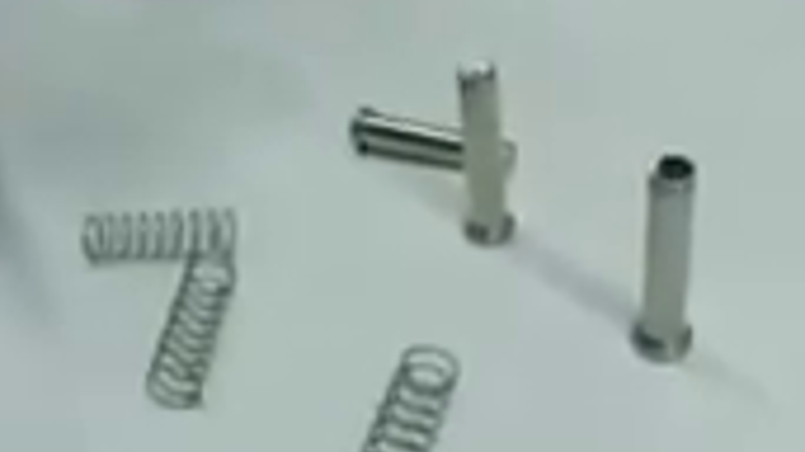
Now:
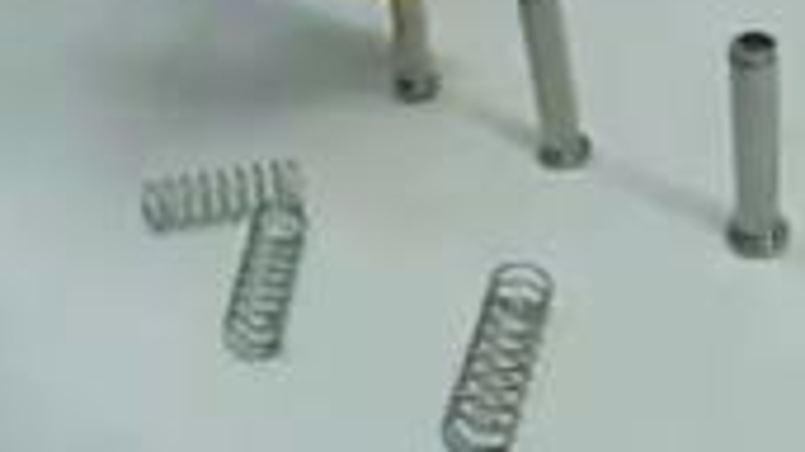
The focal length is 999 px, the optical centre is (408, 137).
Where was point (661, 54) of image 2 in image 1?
[596, 132]
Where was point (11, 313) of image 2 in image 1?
out of view
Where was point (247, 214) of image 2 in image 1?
[180, 259]
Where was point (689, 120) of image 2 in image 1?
[612, 212]
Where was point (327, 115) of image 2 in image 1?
[270, 160]
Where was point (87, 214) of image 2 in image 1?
[31, 238]
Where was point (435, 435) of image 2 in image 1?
out of view
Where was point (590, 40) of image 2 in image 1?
[532, 109]
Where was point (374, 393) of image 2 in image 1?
out of view
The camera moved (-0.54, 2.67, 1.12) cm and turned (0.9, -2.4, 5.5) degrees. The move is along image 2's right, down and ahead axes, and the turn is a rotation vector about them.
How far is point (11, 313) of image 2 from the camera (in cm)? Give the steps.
Same point in image 1: out of view, so can't triangulate
Estimated depth: about 29.4 cm
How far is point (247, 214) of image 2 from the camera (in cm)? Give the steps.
Same point in image 1: (180, 259)
Lens distortion: small
Without the rotation = (180, 259) rotated by (-0.9, 2.4, -5.5) degrees = (236, 293)
Disparity in y = 293 - 214 = 79 px
Pixels from centre = 293 - 137 = 156 px
Depth = (focal length * move down - pixels from centre * move ahead) / disparity = (999 * 2.67 - 156 * 1.12) / 79 = (2667.33 - 174.72) / 79 = 2492.61 / 79 = 31.6 cm
